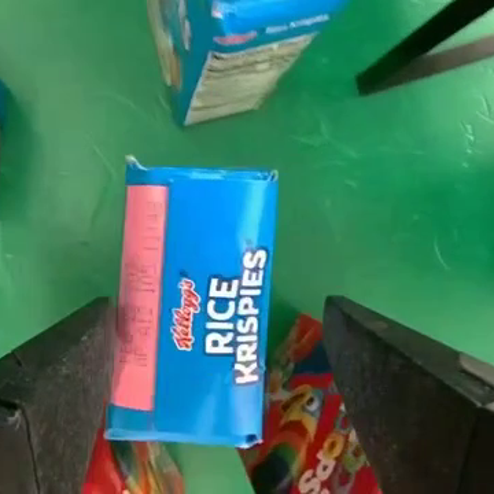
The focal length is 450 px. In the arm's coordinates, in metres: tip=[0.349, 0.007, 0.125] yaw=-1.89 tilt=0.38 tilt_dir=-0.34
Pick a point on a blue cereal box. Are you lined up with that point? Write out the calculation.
Blue cereal box: at (194, 305)
Spot straight below the gripper: (229, 322)
Offset right in the image ≈ -0.009 m
Offset up in the image ≈ 0.004 m
Image right, in the arm's axes = (cos(yaw), sin(yaw)) = (cos(-1.89), sin(-1.89)) = (-0.314, -0.949)
Image up, in the arm's axes = (-sin(yaw), cos(yaw)) = (0.949, -0.314)
Move = offset right × image right + offset up × image up = -0.009 × (-0.314, -0.949) + 0.004 × (0.949, -0.314) = (0.007, 0.007) m
New position = tip + move = (0.349, 0.007) + (0.007, 0.007) = (0.356, 0.014) m
Length of the move = √(0.007² + 0.007²) = 0.010 m
Lined up (within 0.02 m)? 0.010 < 0.02, so yes
